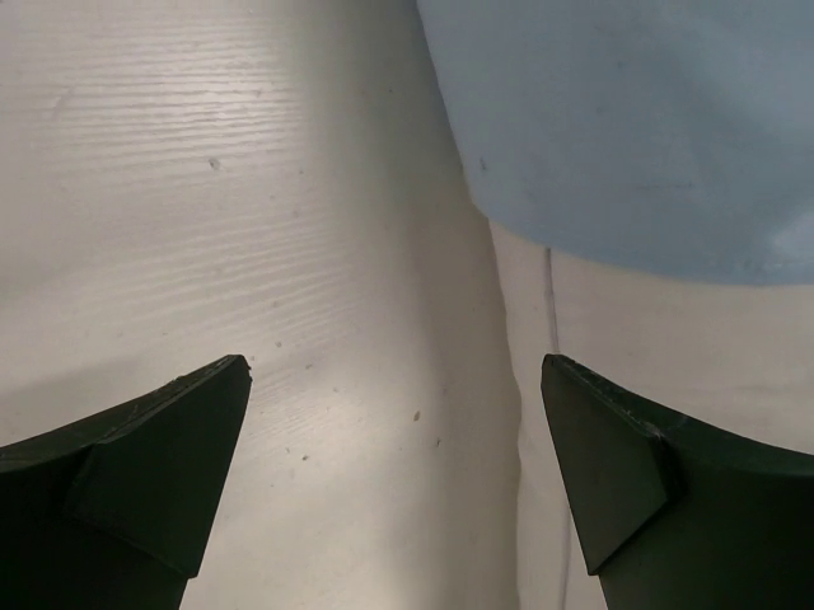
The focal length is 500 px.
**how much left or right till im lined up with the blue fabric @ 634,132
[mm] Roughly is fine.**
81 mm to the right

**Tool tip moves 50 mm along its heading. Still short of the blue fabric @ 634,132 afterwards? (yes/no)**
yes

